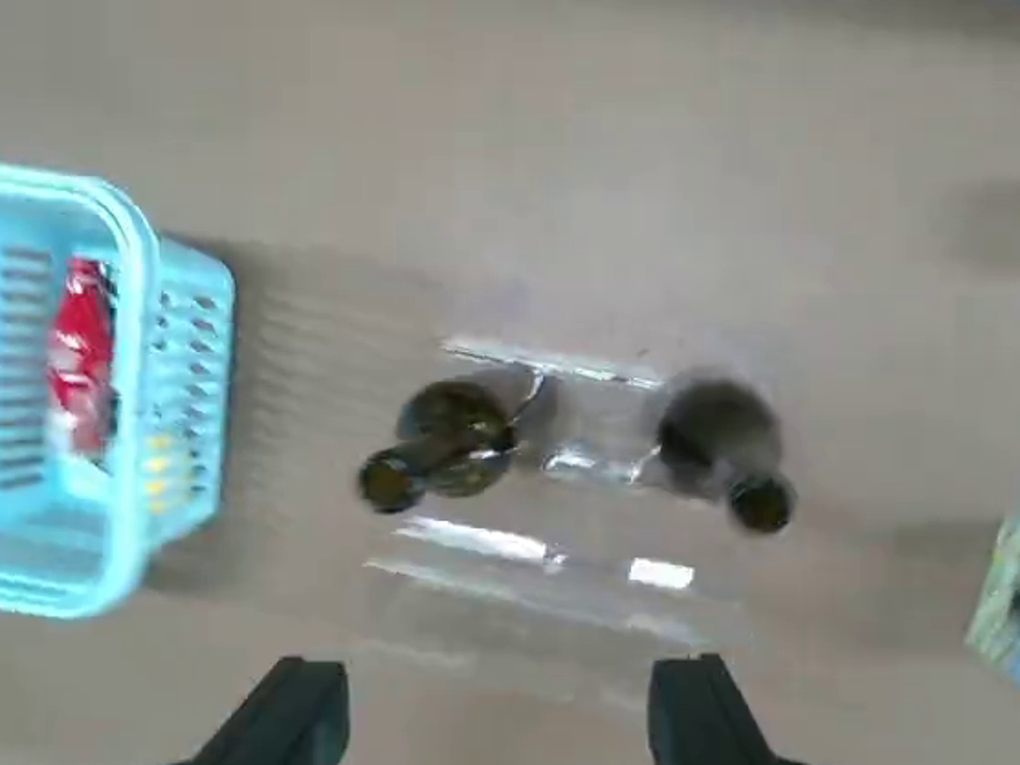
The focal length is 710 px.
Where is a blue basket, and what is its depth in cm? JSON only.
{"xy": [59, 532], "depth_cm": 63.0}
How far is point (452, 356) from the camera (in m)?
0.65
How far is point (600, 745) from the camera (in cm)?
68.9
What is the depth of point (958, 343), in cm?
60.2
